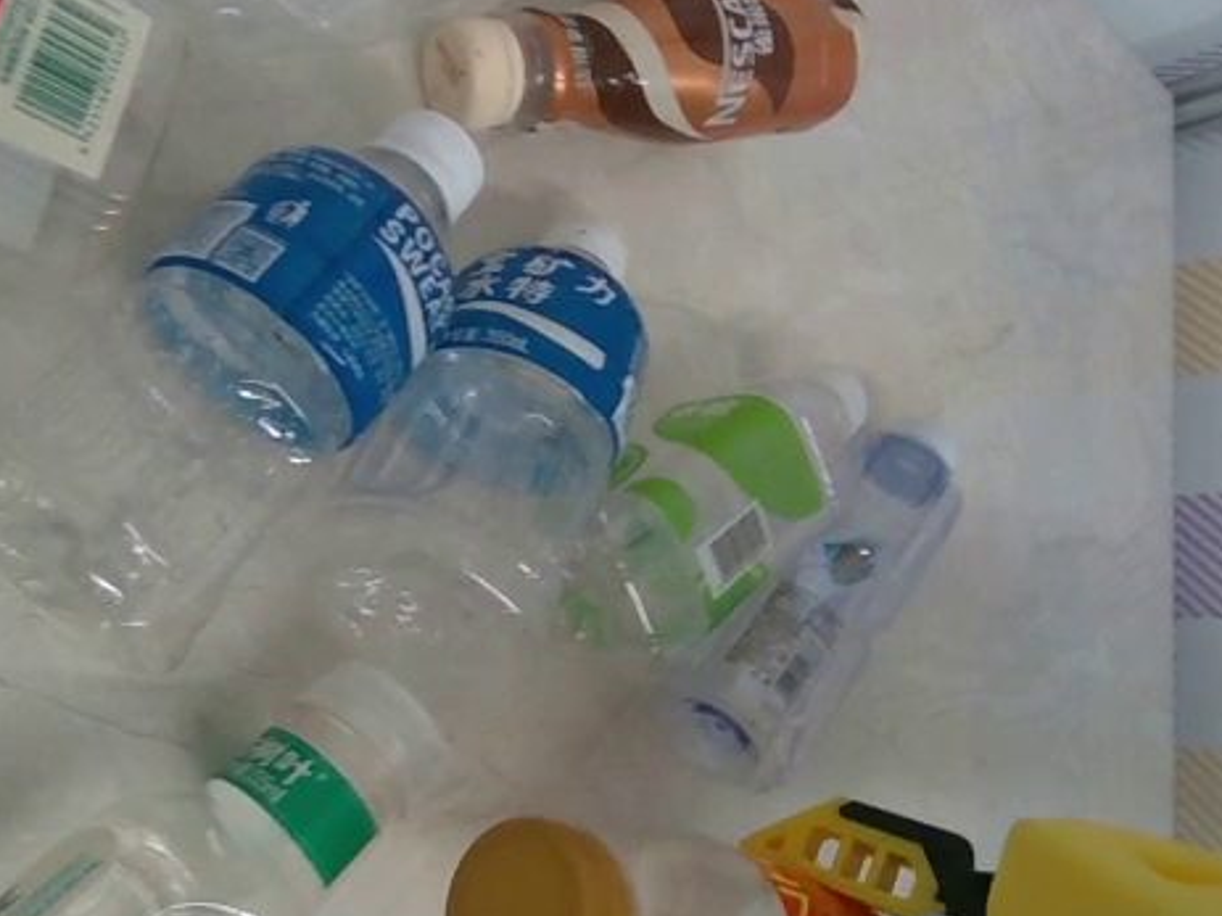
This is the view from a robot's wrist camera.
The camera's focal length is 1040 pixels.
Which side of the bottle cap located at <471, 56> needs a block so the orange-capped bottle located at <700, 56> can't slide sideways into it, left or right, from the camera's view?
=> Right
If a tape measure were stretched from the orange-capped bottle located at <700, 56> to the bottle cap located at <471, 56>, which way would it unroll in the image, right or left?
=> Left
